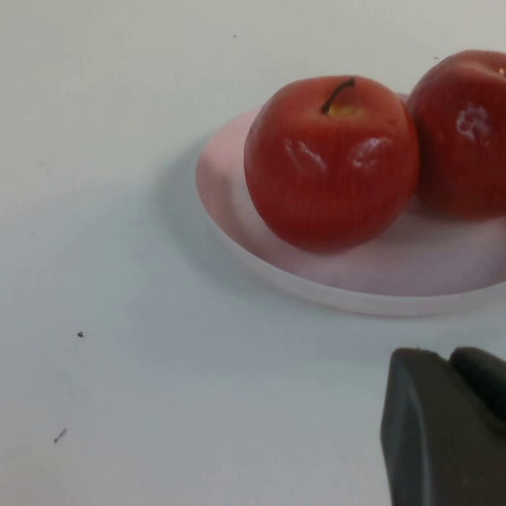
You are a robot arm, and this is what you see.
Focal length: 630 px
What is the direct line distance between the apple at <329, 159> and the pink plate at <357, 290>?
(A) 25.7 centimeters (B) 13.1 centimeters (C) 6.7 centimeters
C
Can you estimate how wide the apple at <329, 159> actually is?
(A) 25.1 centimeters (B) 13.9 centimeters (C) 7.7 centimeters
C
what is distance of the apple at <329, 159> to the camera
(A) 16.7 centimeters (B) 26.4 centimeters
B
